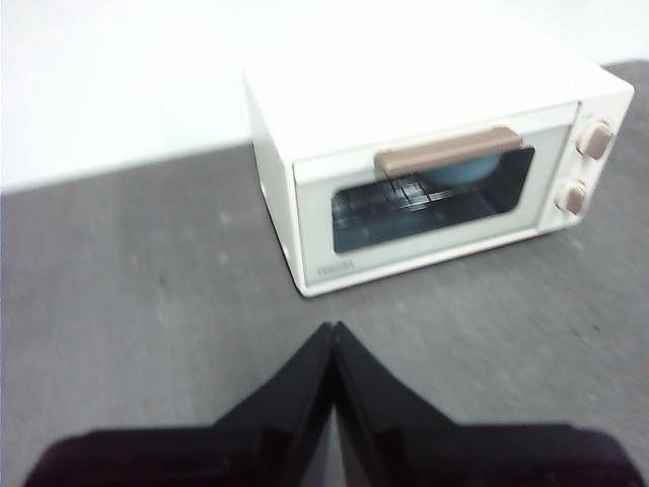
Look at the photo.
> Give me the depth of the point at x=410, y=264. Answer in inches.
21
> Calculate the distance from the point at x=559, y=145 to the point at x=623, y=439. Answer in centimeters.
28
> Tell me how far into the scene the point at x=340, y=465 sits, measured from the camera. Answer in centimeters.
40
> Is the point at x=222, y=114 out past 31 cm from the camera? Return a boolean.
true
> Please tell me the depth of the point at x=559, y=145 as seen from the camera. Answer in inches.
19
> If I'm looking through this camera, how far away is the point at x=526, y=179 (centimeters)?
49
